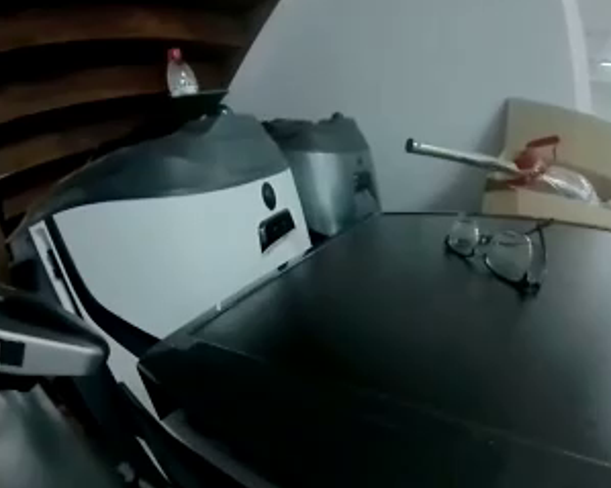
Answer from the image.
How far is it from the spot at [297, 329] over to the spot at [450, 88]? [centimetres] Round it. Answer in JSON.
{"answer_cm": 143}
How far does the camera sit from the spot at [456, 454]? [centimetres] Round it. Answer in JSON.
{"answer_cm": 11}
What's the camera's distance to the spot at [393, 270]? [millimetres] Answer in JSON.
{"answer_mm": 303}
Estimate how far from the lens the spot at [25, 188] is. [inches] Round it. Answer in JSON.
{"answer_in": 48}
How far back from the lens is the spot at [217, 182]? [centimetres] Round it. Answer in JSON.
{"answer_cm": 50}
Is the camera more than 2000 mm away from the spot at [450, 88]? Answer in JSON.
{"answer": false}
